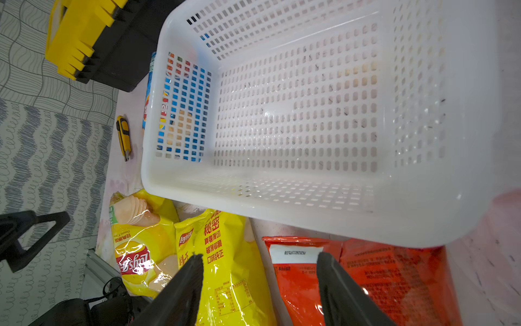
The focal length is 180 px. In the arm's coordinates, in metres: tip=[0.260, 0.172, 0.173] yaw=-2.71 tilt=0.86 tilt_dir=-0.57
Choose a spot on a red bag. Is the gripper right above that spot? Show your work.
Red bag: at (366, 282)
Spot straight below the gripper: (325, 230)
Gap right in the picture ≈ 0.044 m
Gap up in the picture ≈ -0.025 m
Picture right, in the arm's axes = (cos(yaw), sin(yaw)) = (cos(-2.71), sin(-2.71)) = (-0.908, -0.418)
Picture up, in the arm's axes = (-sin(yaw), cos(yaw)) = (0.418, -0.908)
Move = gap right · picture right + gap up · picture up = 0.044 · (-0.908, -0.418) + (-0.025) · (0.418, -0.908) = (-0.050, 0.004) m
Target = tip + move = (0.260, 0.172) + (-0.050, 0.004) = (0.210, 0.176) m
Length of the move = √((-0.050)² + 0.004²) = 0.050 m
Lined up (within 0.02 m)? 0.050 ≥ 0.02, so no
